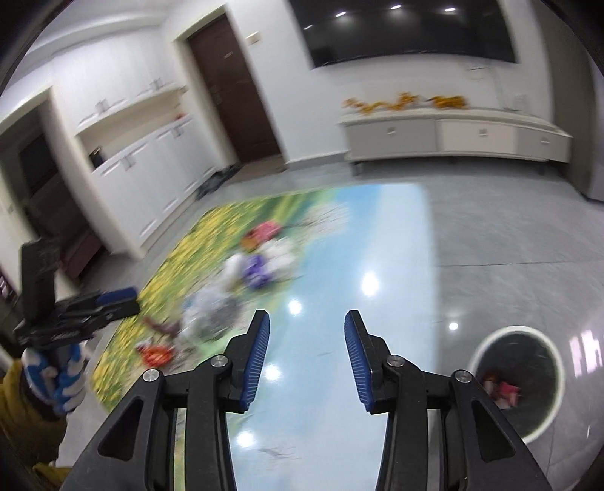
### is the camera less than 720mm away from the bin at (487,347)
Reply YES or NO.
YES

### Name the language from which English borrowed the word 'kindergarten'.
German

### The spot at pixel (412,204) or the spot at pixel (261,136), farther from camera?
the spot at pixel (261,136)

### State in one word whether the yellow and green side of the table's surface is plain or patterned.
Patterned

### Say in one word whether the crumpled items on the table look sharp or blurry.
Blurry

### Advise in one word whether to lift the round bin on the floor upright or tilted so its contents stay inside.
Upright

